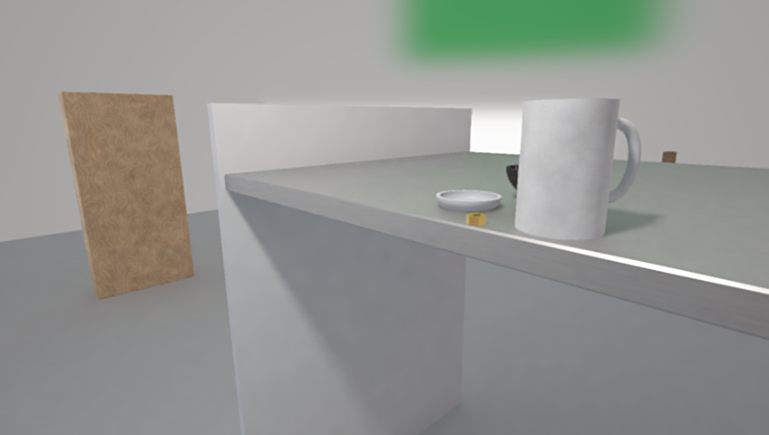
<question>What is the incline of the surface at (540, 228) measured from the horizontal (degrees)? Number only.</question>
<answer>90</answer>
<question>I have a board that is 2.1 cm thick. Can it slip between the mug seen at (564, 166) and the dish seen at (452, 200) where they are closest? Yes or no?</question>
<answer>Yes.</answer>
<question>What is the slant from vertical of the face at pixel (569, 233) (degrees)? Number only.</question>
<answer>0</answer>
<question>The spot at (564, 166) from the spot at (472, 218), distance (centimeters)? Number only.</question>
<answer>9.3</answer>
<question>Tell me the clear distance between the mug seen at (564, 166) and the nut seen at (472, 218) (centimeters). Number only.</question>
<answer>2.6</answer>
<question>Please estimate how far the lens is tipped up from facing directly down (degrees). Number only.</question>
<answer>77</answer>
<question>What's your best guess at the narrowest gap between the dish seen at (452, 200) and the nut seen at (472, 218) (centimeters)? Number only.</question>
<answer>3.8</answer>
